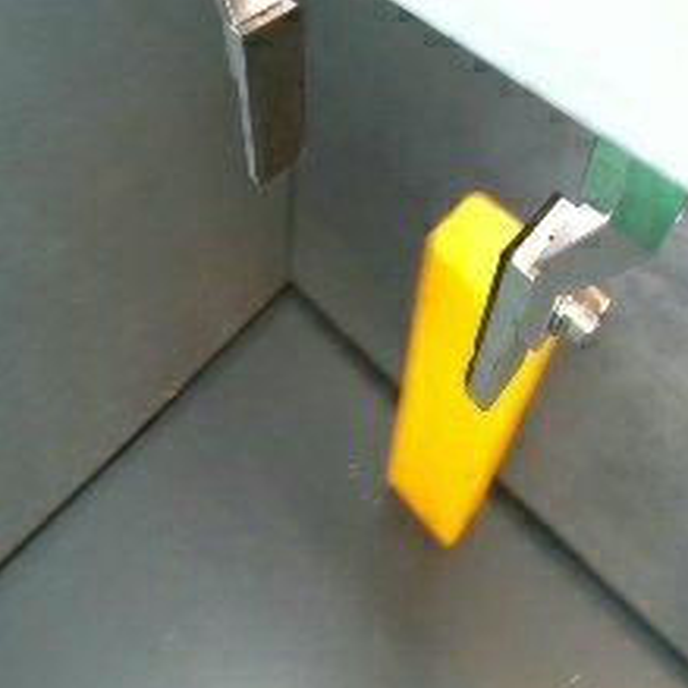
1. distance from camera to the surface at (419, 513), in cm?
28.9 cm
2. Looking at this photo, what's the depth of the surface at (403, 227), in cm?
32.4 cm
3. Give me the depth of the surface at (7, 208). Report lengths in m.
0.262 m
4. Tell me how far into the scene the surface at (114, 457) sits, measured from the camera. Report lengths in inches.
12.0 in
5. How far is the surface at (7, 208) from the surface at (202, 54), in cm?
13.9 cm
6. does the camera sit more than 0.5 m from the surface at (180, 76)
no
